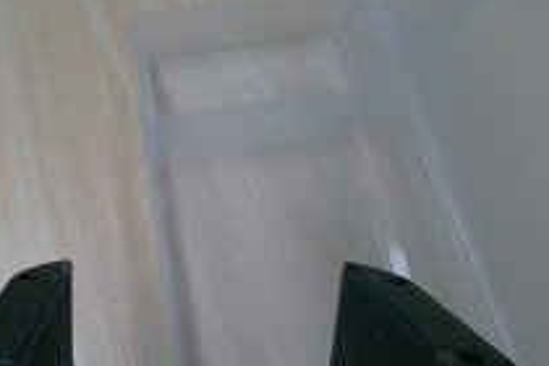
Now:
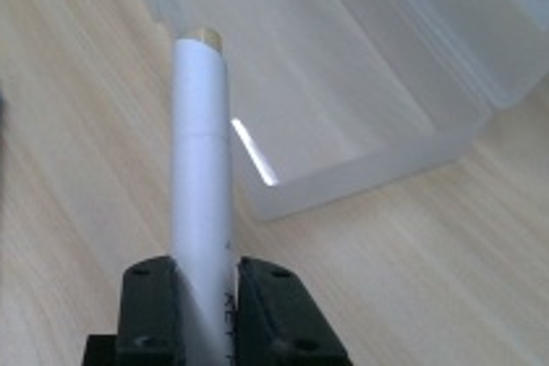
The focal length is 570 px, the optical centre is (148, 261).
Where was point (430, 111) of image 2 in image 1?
out of view
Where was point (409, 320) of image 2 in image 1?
out of view
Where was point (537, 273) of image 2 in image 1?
out of view
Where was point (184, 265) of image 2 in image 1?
out of view
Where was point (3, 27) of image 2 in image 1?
out of view
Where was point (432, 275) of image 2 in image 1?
out of view
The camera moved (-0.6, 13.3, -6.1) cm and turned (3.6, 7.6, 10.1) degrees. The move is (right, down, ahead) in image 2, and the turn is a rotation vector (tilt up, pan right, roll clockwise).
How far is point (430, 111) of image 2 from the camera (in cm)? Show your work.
Match in image 1: out of view, so can't triangulate
Depth ≈ 18.4 cm
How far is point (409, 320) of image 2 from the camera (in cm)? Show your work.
Match in image 1: out of view, so can't triangulate
Depth ≈ 15.4 cm
